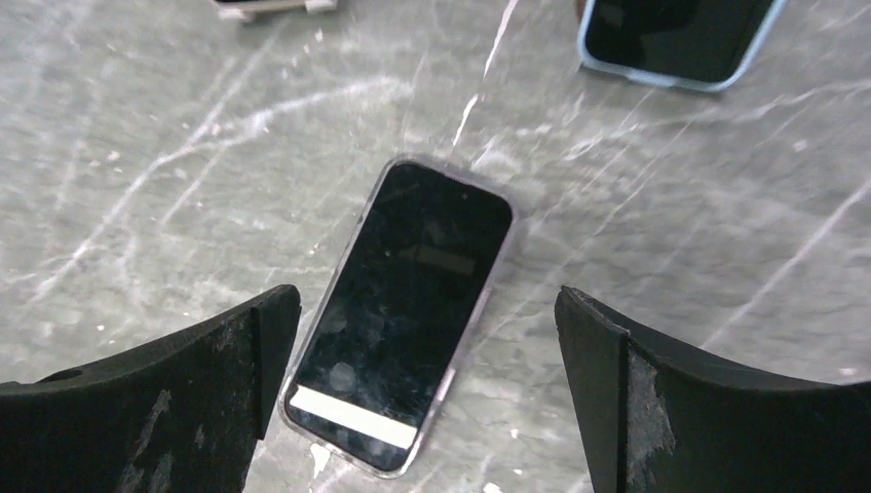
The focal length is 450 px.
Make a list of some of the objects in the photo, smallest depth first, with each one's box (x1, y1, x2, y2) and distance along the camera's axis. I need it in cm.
blue smartphone: [577, 0, 786, 91], 19.8 cm
black smartphone: [281, 156, 515, 478], 22.0 cm

